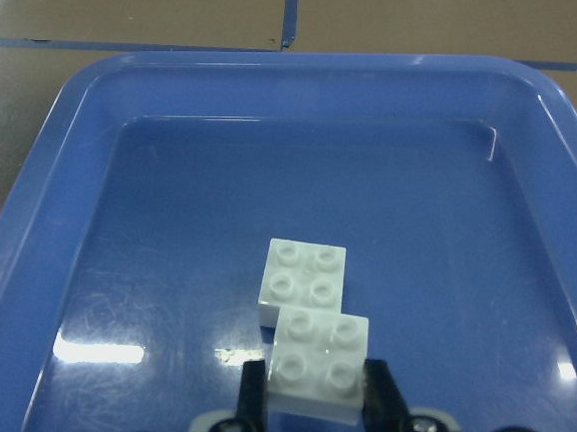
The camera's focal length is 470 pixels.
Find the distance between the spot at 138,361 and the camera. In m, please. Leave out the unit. 0.184
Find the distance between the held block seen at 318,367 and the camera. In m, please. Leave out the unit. 0.153
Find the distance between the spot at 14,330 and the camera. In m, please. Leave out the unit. 0.176
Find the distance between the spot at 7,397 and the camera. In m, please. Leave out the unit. 0.167
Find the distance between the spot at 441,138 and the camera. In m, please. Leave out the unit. 0.270
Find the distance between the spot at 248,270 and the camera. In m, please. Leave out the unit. 0.212
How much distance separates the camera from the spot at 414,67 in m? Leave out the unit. 0.264
